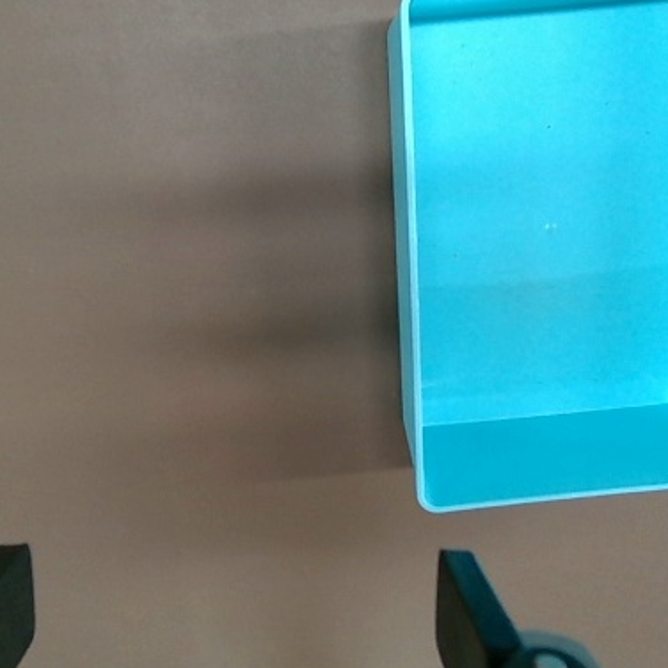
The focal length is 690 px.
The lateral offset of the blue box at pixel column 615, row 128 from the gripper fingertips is 243 mm to the right.
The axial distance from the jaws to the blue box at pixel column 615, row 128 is 330 mm.
